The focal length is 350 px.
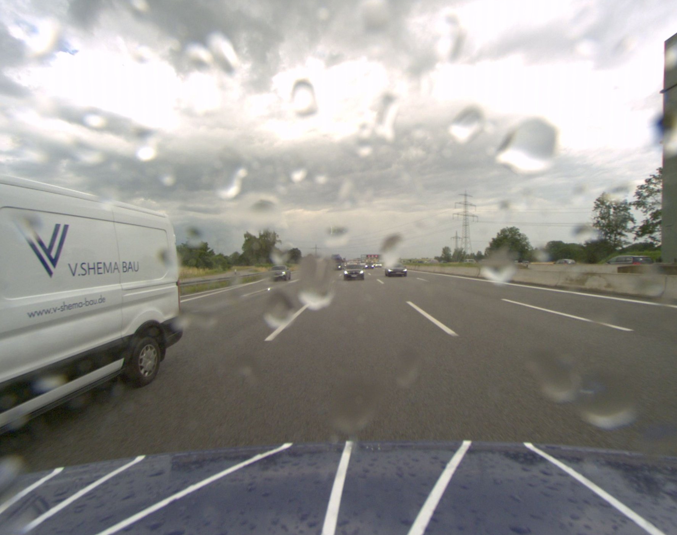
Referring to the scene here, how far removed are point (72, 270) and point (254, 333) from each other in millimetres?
5343

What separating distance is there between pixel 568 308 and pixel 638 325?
2501 millimetres

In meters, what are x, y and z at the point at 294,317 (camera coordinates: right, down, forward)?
(-1.31, 1.55, 10.75)

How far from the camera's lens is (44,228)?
329cm

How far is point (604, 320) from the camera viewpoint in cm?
867

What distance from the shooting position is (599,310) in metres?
10.3

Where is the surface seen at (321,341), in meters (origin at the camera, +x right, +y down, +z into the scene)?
(-0.34, 1.57, 7.42)

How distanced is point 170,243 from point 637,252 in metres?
77.6

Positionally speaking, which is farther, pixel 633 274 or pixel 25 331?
pixel 633 274

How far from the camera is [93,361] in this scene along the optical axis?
3.75 metres

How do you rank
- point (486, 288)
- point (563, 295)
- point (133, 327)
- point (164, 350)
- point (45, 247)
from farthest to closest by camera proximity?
point (486, 288)
point (563, 295)
point (164, 350)
point (133, 327)
point (45, 247)

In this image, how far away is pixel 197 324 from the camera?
10.4 metres

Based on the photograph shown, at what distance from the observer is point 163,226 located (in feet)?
17.7

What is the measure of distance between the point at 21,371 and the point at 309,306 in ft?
34.8

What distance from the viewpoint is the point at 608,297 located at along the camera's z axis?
513 inches

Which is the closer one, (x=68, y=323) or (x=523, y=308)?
(x=68, y=323)

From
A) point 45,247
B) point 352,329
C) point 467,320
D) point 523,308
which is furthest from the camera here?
point 523,308

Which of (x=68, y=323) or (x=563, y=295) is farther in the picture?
(x=563, y=295)

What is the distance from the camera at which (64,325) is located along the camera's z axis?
338cm

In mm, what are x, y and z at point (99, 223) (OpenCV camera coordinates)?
(-2674, -492, 4008)

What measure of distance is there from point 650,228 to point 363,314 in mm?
96428

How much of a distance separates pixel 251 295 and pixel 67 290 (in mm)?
15701

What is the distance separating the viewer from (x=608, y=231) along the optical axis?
76.3 metres
